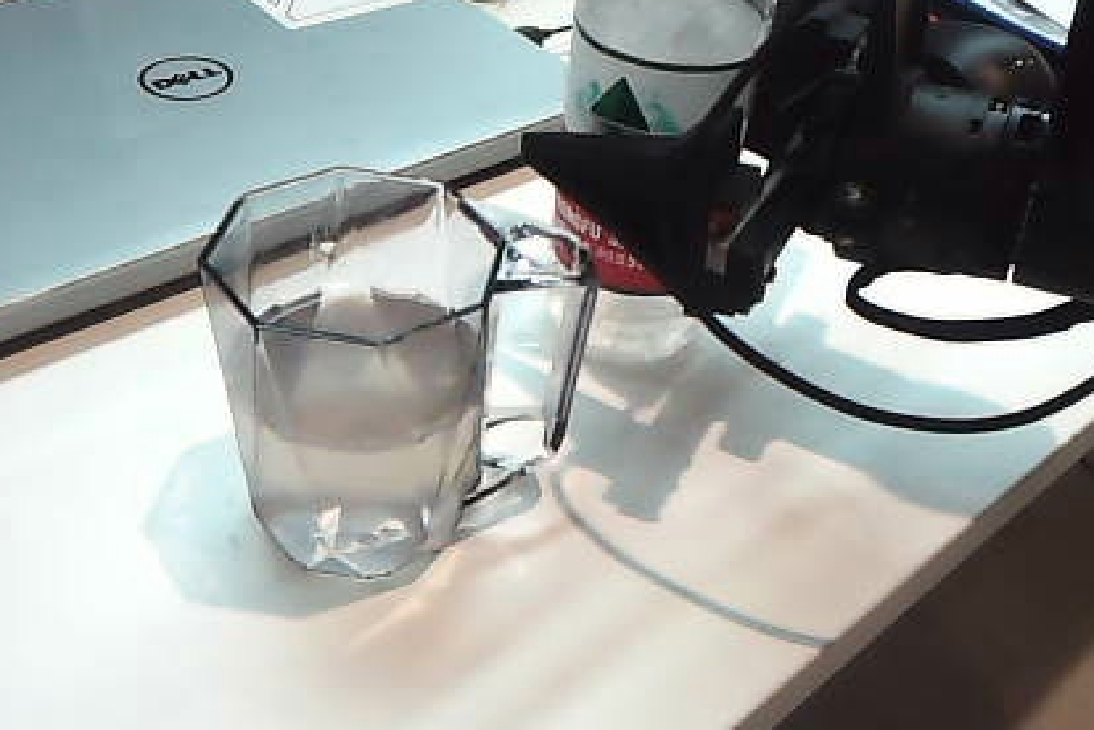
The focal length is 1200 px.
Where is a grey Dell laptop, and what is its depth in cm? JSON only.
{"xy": [11, 167], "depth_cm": 47.0}
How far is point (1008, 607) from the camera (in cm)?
130.7
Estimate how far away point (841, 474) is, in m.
0.416
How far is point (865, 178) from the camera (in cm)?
36.2
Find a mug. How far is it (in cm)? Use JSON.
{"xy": [387, 371], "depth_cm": 30.2}
